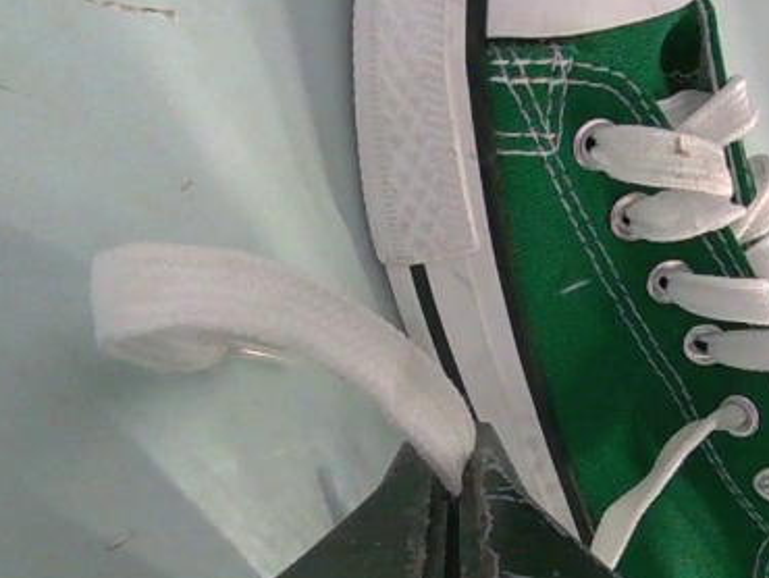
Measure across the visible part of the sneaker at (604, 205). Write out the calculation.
True size ≈ 7.7 cm
Edges: (393, 284), (746, 153)
Size in pixels = √((746 − 393)² + (284 − 153)²) = 377 px
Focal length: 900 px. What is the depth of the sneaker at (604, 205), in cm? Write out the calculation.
Depth = focal length × true size / size in pixels = 900 × 7.7 / 377 = 18.4 cm
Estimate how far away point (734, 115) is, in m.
0.18
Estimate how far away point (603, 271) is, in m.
0.18
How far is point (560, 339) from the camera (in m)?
0.18
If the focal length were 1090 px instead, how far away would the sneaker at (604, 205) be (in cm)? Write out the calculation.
Depth = focal length × true size / size in pixels = 1090 × 7.7 / 377 = 22.3 cm
